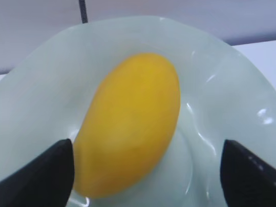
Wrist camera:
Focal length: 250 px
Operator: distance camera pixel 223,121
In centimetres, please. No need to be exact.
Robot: 20 centimetres from the camera.
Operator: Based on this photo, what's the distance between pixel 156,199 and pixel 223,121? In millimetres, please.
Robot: They're about 81 millimetres apart.
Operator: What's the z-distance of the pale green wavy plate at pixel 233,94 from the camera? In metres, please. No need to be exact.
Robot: Estimated at 0.20 metres.
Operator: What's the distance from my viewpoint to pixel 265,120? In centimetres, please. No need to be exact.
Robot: Around 18 centimetres.
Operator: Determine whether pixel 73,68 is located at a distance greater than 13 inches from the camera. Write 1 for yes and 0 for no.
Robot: 0
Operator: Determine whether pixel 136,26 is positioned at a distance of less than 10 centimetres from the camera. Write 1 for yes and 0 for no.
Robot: 0
